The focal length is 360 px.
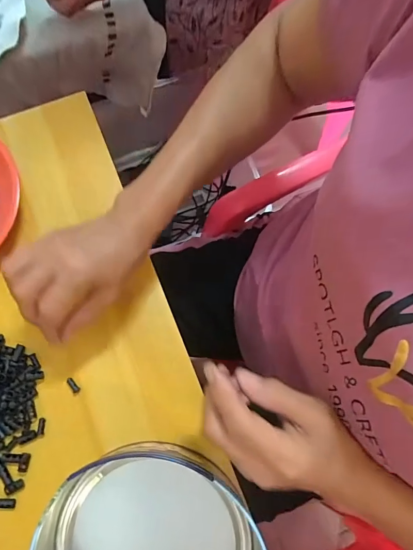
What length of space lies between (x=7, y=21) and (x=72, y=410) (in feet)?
1.69

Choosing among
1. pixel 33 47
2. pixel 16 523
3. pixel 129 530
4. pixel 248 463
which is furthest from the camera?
pixel 33 47

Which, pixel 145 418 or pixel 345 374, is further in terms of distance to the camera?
pixel 145 418

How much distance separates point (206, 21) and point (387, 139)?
0.54m

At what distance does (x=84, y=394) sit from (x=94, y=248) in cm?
15.5

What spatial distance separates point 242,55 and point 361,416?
12.17 inches

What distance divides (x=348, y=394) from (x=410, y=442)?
52 millimetres

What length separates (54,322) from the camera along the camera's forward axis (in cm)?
28.9

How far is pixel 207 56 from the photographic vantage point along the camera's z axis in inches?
26.70

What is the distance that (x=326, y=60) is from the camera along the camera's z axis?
13.06 inches

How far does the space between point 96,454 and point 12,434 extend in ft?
0.29

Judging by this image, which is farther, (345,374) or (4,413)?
(4,413)

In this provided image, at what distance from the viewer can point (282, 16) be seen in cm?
35.0

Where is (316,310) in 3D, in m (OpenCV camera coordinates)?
(0.079, 0.030, 0.281)

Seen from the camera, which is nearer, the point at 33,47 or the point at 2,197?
the point at 2,197

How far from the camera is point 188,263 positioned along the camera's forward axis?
1.668 ft

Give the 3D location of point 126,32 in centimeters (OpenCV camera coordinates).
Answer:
(-11.7, -32.6, 55.1)

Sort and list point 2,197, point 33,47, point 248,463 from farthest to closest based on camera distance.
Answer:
point 33,47 > point 2,197 > point 248,463

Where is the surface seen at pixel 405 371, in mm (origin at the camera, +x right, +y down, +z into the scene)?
(104, 54, 201)

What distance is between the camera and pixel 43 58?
1.719 feet

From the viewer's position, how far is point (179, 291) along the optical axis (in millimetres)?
517

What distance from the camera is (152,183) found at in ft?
1.16

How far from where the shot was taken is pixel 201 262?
0.51 meters
